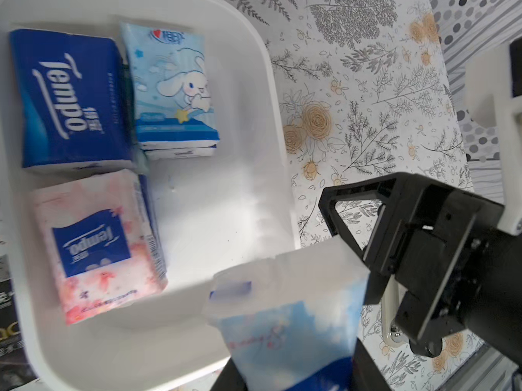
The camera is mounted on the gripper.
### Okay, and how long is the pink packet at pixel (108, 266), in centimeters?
6.9

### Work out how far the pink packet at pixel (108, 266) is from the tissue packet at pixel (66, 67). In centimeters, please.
10.5

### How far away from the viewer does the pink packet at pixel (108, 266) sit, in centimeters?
14.4

